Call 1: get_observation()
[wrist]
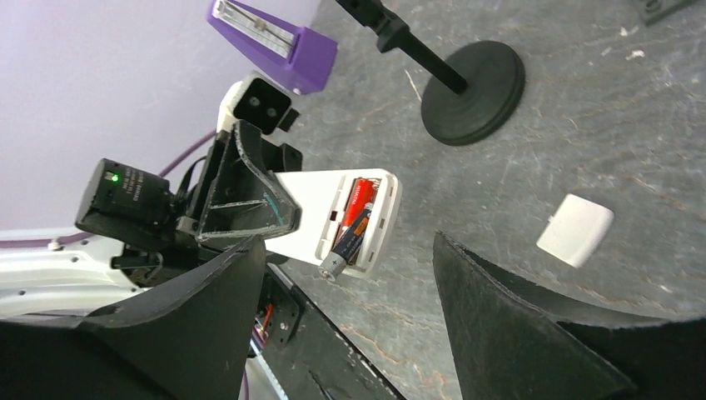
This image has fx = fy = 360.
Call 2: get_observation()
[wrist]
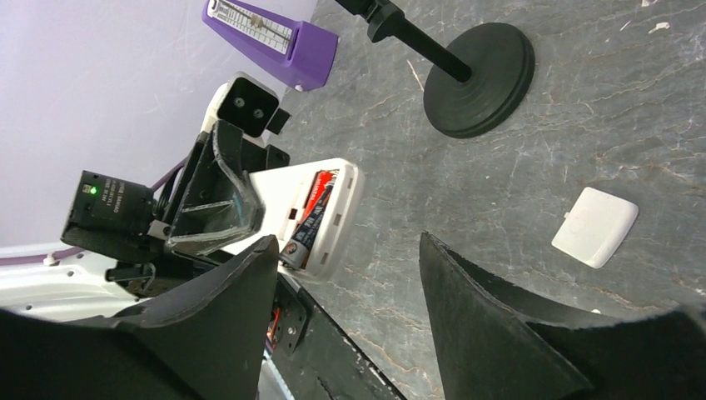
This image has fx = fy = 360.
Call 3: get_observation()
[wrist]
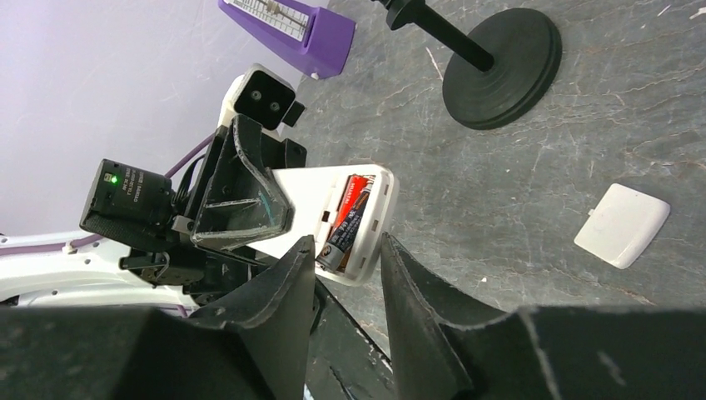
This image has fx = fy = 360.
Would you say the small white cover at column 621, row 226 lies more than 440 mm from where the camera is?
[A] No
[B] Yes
A
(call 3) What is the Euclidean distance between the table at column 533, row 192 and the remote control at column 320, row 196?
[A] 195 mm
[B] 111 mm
A
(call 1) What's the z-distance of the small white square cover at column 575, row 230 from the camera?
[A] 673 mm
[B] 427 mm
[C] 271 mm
C
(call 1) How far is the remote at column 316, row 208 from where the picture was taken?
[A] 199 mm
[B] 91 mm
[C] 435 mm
A
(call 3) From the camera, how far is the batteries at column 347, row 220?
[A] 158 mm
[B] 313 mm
A
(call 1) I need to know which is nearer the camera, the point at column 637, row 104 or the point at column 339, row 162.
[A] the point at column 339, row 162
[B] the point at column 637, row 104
B
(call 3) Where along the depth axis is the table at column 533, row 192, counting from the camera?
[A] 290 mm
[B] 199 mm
A
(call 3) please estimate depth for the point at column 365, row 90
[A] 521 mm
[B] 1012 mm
A
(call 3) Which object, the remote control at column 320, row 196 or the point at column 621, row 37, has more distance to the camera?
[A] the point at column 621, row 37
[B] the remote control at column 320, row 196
A
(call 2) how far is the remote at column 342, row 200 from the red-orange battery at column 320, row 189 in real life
17 mm.
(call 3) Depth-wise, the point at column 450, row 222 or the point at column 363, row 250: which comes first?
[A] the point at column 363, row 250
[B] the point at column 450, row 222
A
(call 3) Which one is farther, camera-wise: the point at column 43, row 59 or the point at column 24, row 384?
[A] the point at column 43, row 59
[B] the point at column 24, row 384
A
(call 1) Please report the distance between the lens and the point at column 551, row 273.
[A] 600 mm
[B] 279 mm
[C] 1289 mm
B
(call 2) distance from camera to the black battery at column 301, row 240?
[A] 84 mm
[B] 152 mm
B
